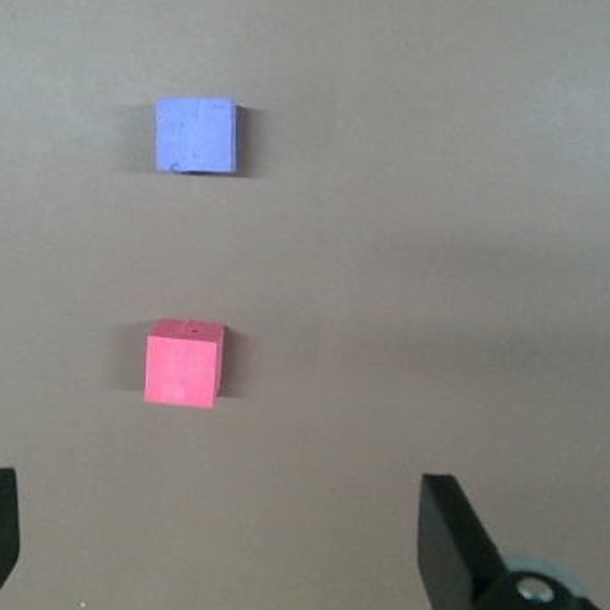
Plotting raw top-origin pixel (x, y) centers on a standard y-up chart, which point sits nearer the chart's top, the purple-blue cube at (196, 129) or the red-pink cube at (183, 348)? -> the red-pink cube
Which side of the frame, left or right, is free of the red-pink cube at (183, 348)? -> right
